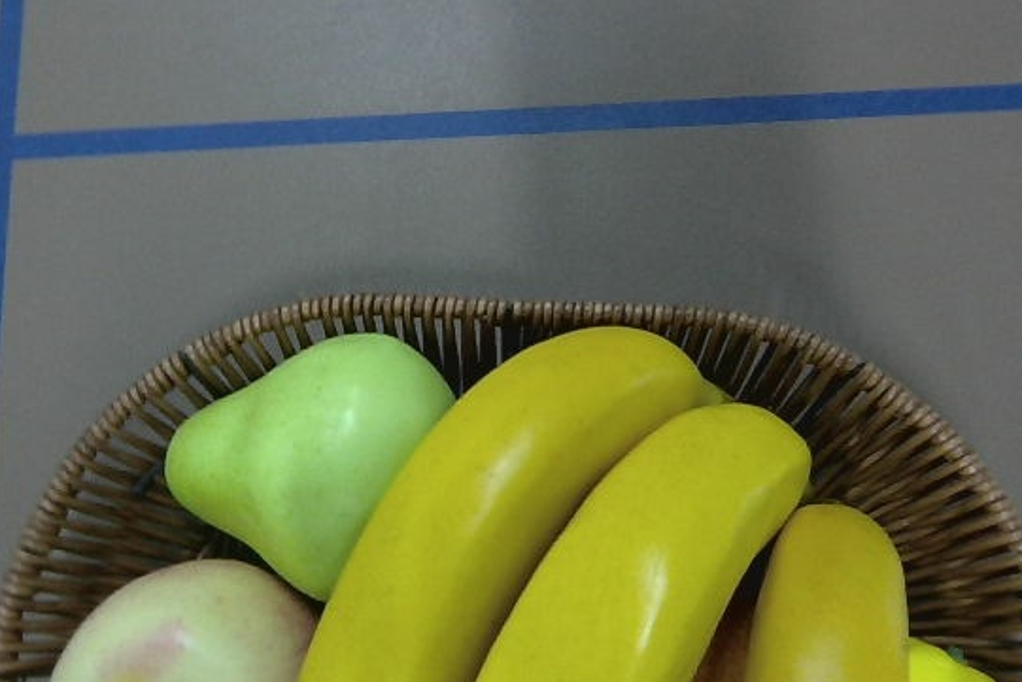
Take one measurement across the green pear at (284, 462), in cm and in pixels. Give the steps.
Physical size ~ 6.7 cm
Edge pixels: (236, 538), (368, 333)
Size in pixels = sqrt((368 - 236)**2 + (538 - 333)**2) = 244 px
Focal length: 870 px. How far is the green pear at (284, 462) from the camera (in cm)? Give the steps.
Depth = focal length * physical size / size in pixels = 870 * 6.7 / 244 = 23.9 cm
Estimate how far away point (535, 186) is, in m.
0.316
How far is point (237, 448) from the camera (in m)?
0.238
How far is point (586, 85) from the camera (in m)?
0.322
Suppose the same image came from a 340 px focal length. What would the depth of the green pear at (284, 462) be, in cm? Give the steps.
Depth = focal length * physical size / size in pixels = 340 * 6.7 / 244 = 9.3 cm
